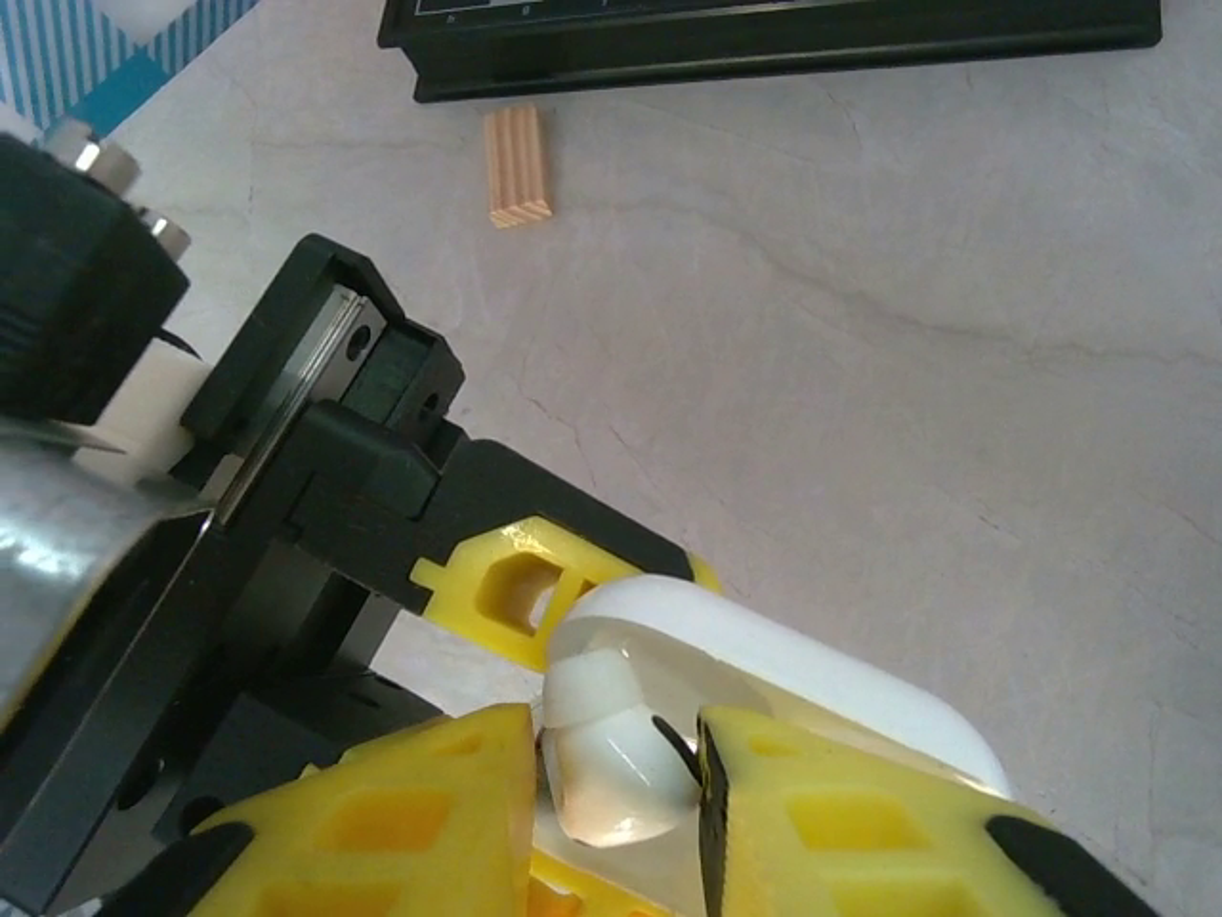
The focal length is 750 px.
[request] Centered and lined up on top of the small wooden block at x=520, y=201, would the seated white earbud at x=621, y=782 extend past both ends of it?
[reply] no
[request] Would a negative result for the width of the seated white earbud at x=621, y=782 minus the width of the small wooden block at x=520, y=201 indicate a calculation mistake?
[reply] no
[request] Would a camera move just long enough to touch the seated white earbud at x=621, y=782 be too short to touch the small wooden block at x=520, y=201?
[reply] yes
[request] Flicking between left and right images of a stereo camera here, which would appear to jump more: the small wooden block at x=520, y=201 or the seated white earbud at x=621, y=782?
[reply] the seated white earbud
